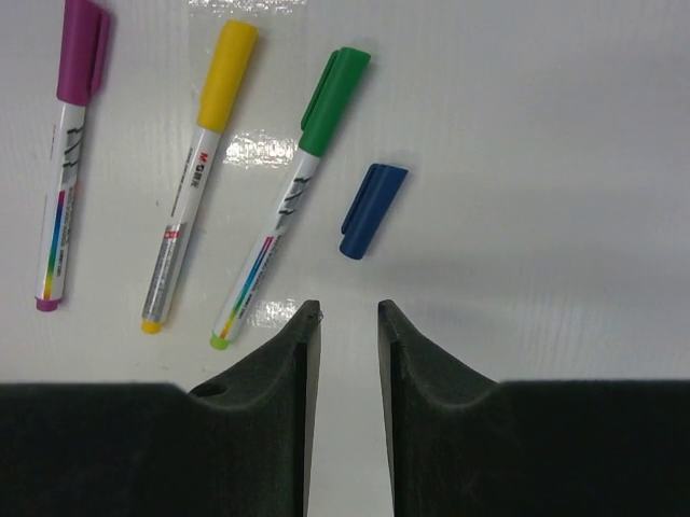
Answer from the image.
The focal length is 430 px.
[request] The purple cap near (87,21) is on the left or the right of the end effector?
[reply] left
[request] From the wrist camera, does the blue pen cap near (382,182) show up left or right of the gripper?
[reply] right
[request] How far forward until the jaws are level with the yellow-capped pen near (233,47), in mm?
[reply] 80 millimeters
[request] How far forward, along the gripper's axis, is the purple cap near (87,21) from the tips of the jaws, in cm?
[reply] 9.2 centimeters
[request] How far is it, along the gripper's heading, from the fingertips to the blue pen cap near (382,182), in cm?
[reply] 4.6 centimeters
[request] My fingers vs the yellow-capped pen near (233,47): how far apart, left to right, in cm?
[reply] left: 4.3 centimeters
